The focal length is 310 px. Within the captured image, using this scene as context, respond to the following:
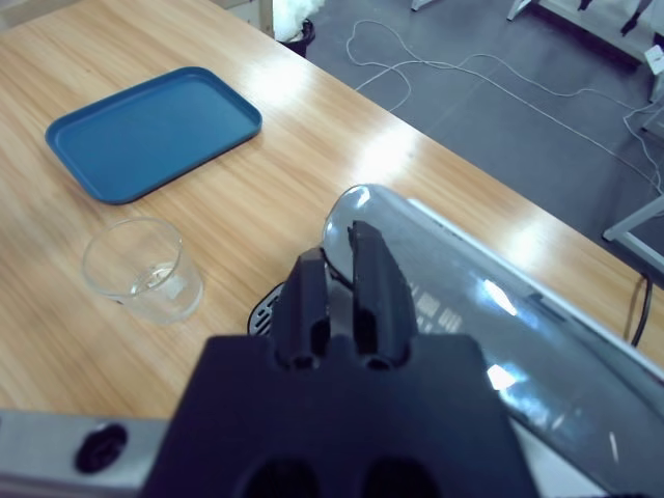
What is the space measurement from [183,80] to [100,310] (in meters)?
0.339

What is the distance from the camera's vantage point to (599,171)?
5.515ft

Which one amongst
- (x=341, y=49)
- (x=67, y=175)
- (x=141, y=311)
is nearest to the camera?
(x=141, y=311)

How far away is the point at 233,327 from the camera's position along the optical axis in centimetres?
29.9

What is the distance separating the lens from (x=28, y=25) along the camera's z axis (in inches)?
17.54

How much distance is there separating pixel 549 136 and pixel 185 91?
6.549ft

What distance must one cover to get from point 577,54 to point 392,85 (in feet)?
5.657

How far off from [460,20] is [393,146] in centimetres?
254.8

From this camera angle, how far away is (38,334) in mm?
268

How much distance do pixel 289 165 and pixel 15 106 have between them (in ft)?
1.176

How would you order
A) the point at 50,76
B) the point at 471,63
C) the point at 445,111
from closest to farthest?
the point at 50,76
the point at 445,111
the point at 471,63

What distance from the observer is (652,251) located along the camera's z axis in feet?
4.520

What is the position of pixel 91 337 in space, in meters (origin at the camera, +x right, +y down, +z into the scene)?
(-0.224, 0.066, 0.275)

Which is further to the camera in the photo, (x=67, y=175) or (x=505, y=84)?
(x=505, y=84)

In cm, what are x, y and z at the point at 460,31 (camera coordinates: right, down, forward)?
(84.2, -164.2, 215.3)

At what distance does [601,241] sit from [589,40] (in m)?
2.187

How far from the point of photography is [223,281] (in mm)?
318

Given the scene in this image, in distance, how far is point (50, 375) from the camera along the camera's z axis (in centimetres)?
25.6

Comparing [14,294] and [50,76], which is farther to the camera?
[50,76]

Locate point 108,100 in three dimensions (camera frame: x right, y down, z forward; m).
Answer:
(-0.299, -0.211, 0.391)

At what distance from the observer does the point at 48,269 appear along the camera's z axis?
0.964 ft

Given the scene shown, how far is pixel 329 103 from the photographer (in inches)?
18.27

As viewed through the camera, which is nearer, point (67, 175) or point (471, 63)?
point (67, 175)
